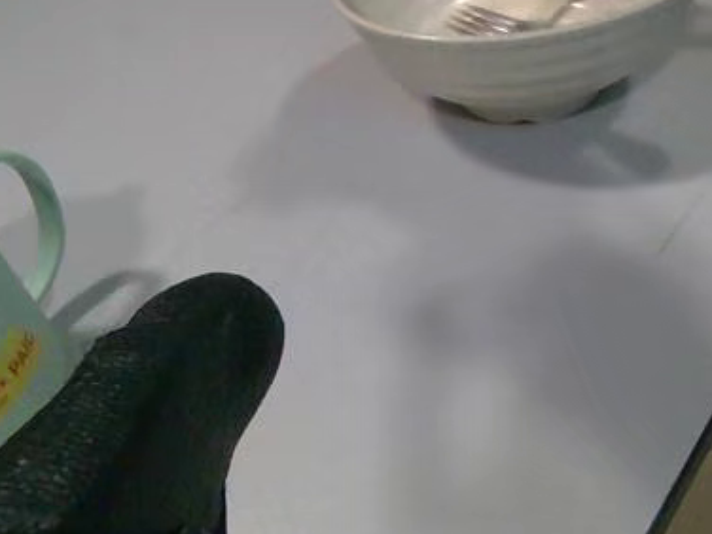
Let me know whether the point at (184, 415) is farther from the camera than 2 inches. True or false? True
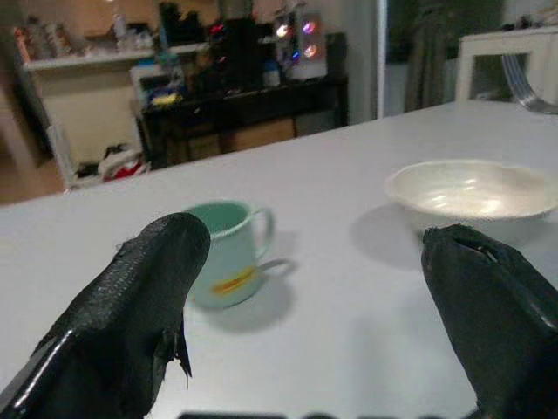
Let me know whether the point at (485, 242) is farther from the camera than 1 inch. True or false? True
